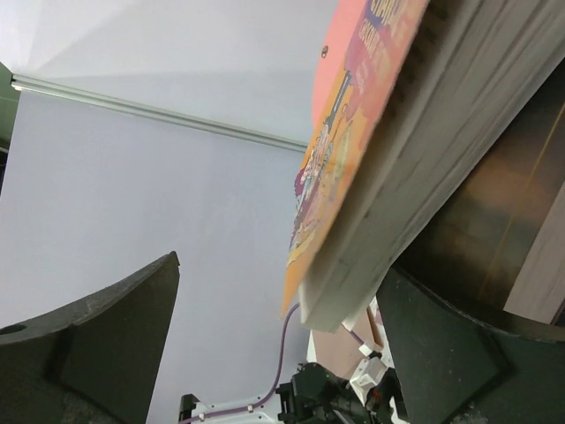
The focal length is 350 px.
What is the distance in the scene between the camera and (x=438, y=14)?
7.8cm

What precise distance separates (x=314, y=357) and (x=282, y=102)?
2.500 feet

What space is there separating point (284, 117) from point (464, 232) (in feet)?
2.854

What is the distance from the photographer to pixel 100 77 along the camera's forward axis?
82.4 centimetres

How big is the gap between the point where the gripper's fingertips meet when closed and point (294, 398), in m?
0.564

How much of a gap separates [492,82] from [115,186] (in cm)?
105.6

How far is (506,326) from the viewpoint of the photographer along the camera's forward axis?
7.2 cm

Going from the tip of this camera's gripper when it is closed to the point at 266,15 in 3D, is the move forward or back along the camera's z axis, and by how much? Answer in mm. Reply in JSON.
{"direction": "forward", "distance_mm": 341}

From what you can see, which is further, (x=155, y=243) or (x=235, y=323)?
(x=235, y=323)

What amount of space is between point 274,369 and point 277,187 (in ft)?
1.982

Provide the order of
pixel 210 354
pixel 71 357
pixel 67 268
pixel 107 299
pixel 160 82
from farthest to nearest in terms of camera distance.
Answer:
pixel 210 354 → pixel 67 268 → pixel 160 82 → pixel 107 299 → pixel 71 357

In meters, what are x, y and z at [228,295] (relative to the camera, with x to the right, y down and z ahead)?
(-0.166, 0.262, 1.093)

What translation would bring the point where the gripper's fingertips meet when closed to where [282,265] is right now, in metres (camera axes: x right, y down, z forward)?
(0.006, 0.154, 1.001)

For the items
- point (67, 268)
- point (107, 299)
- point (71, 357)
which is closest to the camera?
point (71, 357)

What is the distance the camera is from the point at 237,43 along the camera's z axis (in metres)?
0.582

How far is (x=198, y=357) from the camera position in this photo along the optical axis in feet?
3.496

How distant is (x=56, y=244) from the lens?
3.124 ft

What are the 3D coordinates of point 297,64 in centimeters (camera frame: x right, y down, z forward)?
(3.0, -27.0, 62.4)

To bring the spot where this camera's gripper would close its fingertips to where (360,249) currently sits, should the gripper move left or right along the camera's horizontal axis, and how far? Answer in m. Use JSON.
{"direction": "right", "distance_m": 0.028}

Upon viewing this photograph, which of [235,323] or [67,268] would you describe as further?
[235,323]

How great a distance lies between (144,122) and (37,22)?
0.401m

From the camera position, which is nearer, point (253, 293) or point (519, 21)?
point (519, 21)

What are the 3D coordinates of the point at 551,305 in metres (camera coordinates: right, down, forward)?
(0.077, 0.026, 0.097)

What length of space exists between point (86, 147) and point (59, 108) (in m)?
0.124

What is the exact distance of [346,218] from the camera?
10.7 cm

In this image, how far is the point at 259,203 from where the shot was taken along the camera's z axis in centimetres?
112.3

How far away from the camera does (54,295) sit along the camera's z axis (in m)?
0.951
